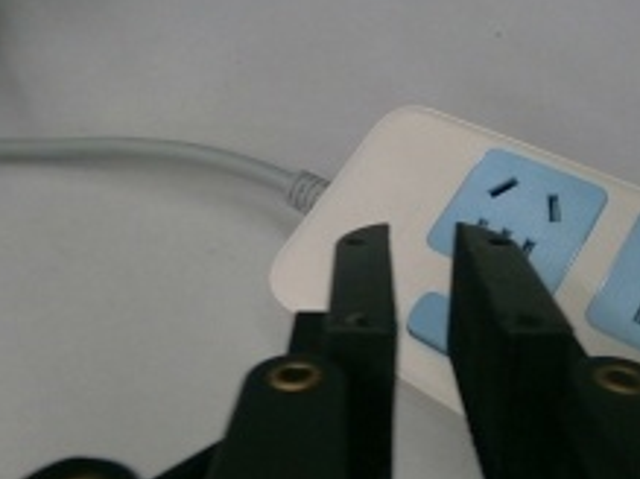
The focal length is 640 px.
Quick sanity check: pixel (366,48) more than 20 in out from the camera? no
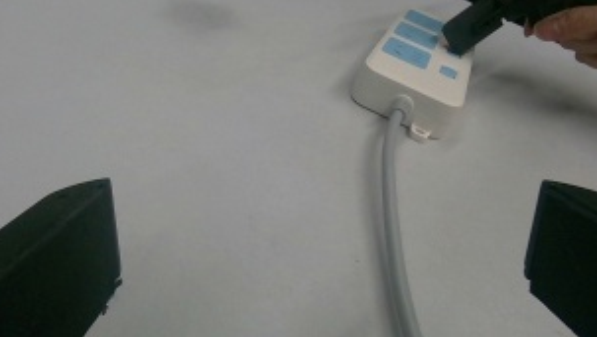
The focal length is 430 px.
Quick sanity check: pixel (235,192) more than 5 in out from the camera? yes
